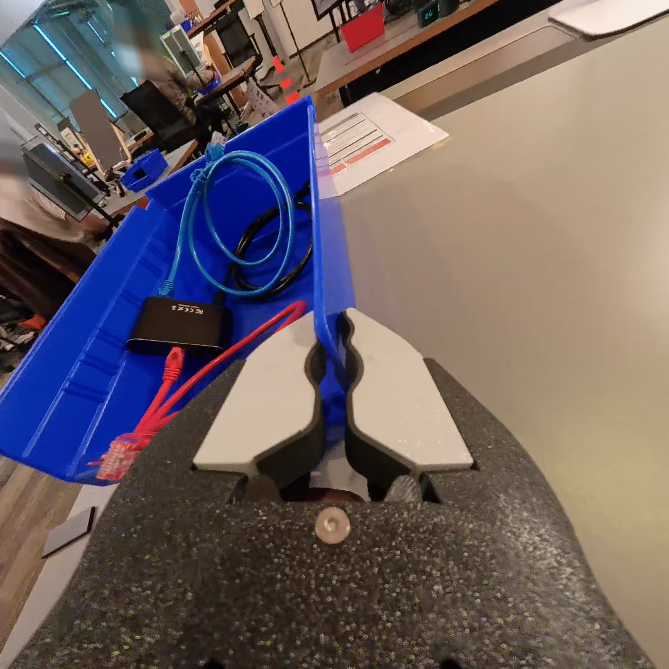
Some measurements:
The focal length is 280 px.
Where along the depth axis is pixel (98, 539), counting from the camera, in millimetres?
51 millimetres
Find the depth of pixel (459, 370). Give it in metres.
0.171 metres
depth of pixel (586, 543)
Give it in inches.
4.4 inches
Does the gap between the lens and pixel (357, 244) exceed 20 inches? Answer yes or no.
no
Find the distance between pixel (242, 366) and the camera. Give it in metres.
0.091 metres
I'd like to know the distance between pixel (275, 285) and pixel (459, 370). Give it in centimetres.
17.2 centimetres
